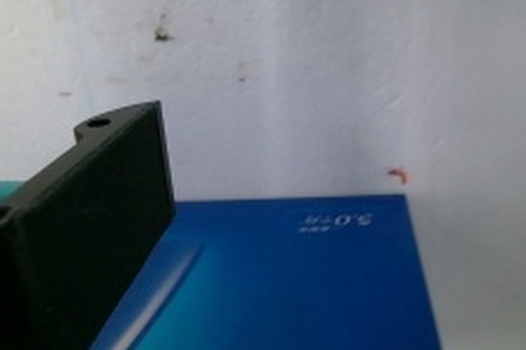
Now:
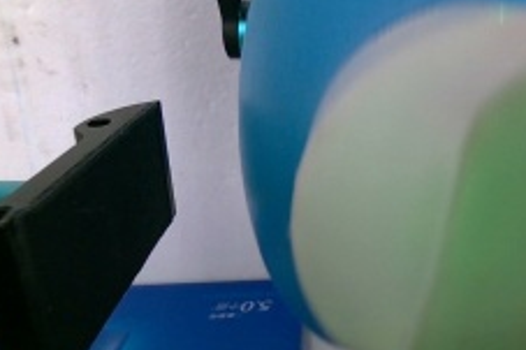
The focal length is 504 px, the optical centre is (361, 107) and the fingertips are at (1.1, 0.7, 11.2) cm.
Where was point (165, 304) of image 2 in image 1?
[242, 218]
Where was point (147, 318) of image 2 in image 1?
[222, 232]
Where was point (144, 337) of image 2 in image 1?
[221, 252]
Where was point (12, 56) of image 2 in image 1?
out of view
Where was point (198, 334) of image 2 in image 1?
[284, 248]
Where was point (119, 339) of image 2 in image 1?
[190, 255]
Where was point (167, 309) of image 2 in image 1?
[246, 223]
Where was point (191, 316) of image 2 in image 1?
[275, 230]
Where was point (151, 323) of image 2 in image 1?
[228, 237]
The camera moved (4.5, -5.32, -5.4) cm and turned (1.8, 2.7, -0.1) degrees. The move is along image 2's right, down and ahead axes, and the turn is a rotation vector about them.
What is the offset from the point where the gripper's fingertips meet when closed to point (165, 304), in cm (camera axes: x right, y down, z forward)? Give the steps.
Match in image 1: (242, 218)
Lens distortion: small
Corrected for the turn = (242, 218) rotated by (-1.8, -2.7, 0.1) degrees = (215, 236)
Shift in y = 236 - 304 = -68 px
Pixels from centre = 236 - 107 = 129 px
Depth = (focal length * move down - pixels from centre * move ahead) / shift = (504 * (-5.32) - 129 * (-5.4)) / (-68) = (-2681.28 - (-696.6)) / (-68) = -1984.68 / (-68) = 29.2 cm
Right of the camera ~ -11.4 cm
Down from the camera ~ 11.5 cm
Offset = (right, down, depth) - fingertips = (-11.4, 11.5, 29.2) - (1.1, 0.7, 11.2) = (-12.5, 10.8, 18.0) cm
Between the fingers? no
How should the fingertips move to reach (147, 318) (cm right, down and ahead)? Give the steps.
Match in image 1: (222, 232)
Lens distortion: small
Corrected for the turn = (222, 232) rotated by (-1.8, -2.7, 0.1) degrees = (195, 251)
Shift in y = 251 - 318 = -67 px
Pixels from centre = 251 - 107 = 144 px
Depth = (focal length * move down - pixels from centre * move ahead) / shift = (504 * (-5.32) - 144 * (-5.4)) / (-67) = (-2681.28 - (-777.6)) / (-67) = -1903.68 / (-67) = 28.4 cm
Right of the camera ~ -12.2 cm
Down from the camera ~ 12.0 cm
Offset = (right, down, depth) - fingertips = (-12.2, 12.0, 28.4) - (1.1, 0.7, 11.2) = (-13.3, 11.3, 17.2) cm
Between the fingers? no
